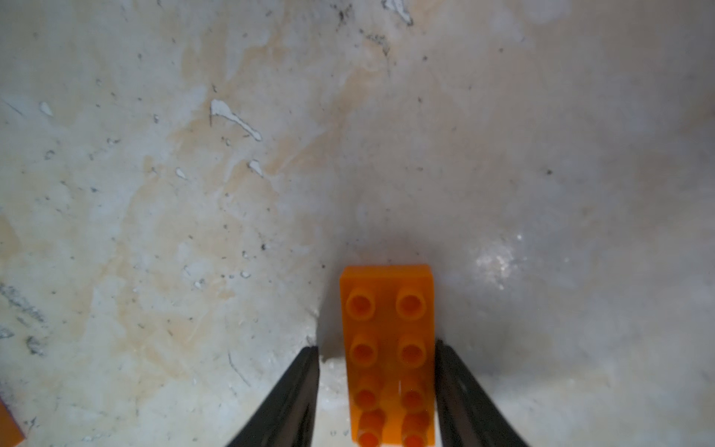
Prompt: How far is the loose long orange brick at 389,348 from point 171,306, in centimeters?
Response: 9.1 cm

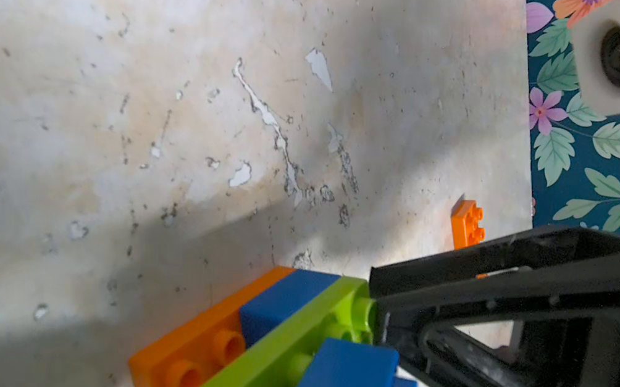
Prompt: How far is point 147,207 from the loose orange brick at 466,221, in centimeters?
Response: 25.9 cm

